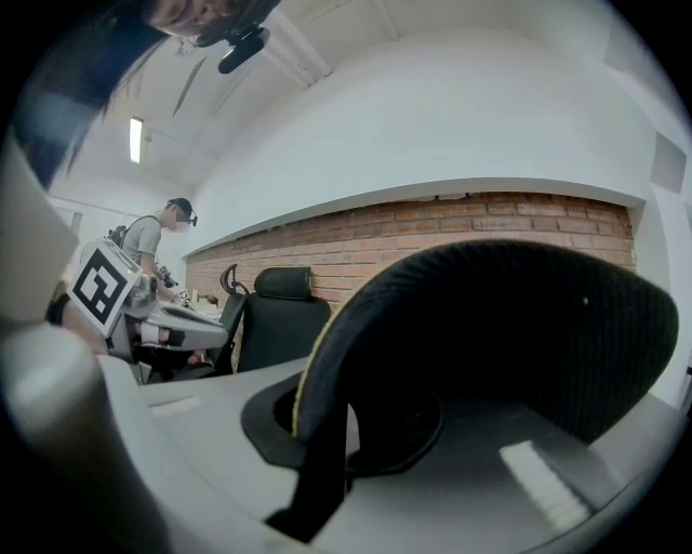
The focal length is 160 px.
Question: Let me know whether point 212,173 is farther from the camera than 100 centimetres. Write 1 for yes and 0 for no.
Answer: 1

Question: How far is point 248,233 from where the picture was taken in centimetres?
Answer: About 113.0 centimetres from the camera.

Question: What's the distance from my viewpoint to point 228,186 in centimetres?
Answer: Maybe 135.5 centimetres.

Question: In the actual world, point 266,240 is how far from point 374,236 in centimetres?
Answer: Approximately 81.0 centimetres.

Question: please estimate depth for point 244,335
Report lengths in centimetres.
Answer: Roughly 76.3 centimetres from the viewpoint.

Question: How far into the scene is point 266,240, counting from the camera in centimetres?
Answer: 108.7 centimetres.

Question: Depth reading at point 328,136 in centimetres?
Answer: Somewhere near 70.8 centimetres.

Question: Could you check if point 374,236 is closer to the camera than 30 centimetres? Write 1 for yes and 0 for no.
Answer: 0

